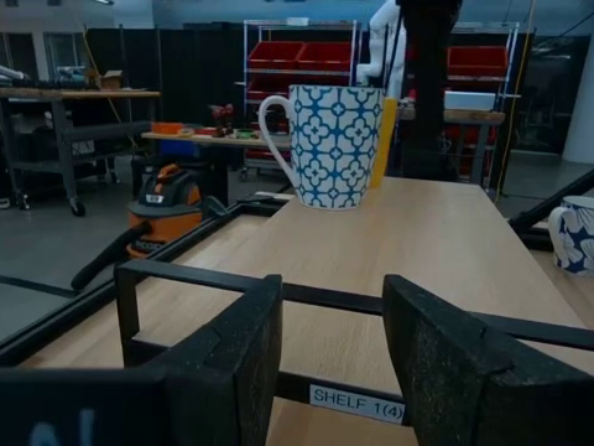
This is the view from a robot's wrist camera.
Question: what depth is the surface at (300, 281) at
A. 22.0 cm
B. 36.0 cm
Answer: A

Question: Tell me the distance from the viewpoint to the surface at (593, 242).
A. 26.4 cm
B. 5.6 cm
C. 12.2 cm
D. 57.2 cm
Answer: D

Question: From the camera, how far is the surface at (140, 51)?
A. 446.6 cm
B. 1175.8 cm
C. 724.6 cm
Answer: A

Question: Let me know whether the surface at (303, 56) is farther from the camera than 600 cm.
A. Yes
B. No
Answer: B

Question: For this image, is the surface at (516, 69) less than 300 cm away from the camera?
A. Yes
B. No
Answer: B

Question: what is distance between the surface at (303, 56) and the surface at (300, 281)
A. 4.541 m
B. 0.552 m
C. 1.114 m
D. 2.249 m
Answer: A

